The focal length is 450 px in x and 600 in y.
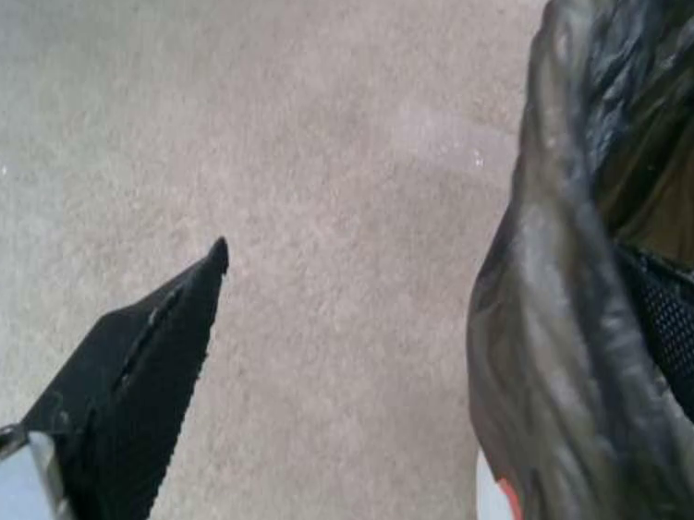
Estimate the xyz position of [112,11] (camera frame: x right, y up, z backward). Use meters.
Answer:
(-0.260, 0.208, -0.512)

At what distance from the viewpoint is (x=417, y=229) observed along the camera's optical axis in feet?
1.197

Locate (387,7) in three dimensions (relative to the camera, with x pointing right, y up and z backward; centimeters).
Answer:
(4.4, 20.1, -47.5)

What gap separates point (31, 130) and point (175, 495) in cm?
31.3

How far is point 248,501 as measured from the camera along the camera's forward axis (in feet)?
0.972

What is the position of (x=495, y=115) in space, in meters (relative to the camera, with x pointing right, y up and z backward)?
(0.137, 0.099, -0.407)

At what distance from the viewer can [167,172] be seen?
41.3cm

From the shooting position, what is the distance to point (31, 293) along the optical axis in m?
0.373

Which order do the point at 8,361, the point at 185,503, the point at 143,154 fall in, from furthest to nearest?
the point at 143,154 → the point at 8,361 → the point at 185,503

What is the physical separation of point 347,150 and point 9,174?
1.007 feet

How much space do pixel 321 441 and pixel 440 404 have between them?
0.082m

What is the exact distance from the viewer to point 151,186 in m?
0.407

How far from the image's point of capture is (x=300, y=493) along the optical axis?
11.60 inches

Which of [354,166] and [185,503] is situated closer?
[185,503]

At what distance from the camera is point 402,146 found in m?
0.401

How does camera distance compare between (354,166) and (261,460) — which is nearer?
(261,460)

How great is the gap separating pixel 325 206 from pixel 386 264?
0.066 meters

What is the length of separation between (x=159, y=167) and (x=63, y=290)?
0.107 metres

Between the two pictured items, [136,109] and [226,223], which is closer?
[226,223]

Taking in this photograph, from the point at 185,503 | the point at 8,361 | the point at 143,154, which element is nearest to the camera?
the point at 185,503

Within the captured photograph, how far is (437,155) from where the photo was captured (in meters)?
0.393

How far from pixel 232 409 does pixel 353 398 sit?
84 millimetres

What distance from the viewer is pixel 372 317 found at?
337mm
